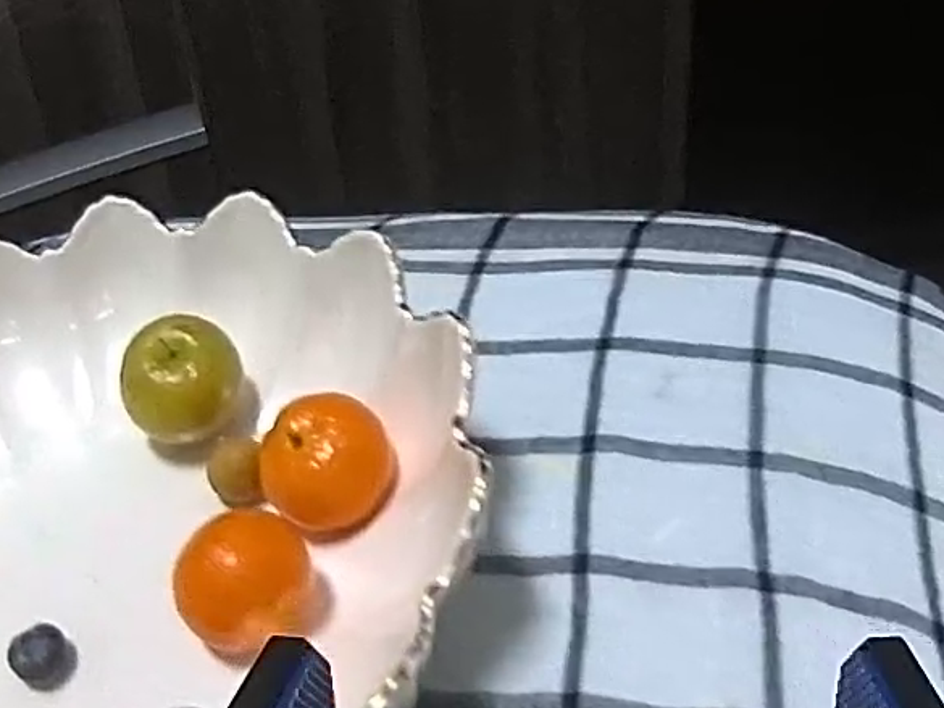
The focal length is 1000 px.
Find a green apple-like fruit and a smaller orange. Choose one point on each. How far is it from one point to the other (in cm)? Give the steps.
Green apple-like fruit: pixel (179, 370), depth ≈ 33.3 cm
Smaller orange: pixel (331, 465), depth ≈ 31.1 cm
Gap across the image ≈ 7.0 cm
Depth gap = 33.3 - 31.1 = 2.2 cm
Straight-line distance = sqrt(gap across the image^2 + depth gap^2) = sqrt(7.0^2 + 2.2^2) = 7.3 cm
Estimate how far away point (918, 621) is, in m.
0.302
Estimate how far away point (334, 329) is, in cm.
35.8
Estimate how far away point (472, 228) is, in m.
0.461
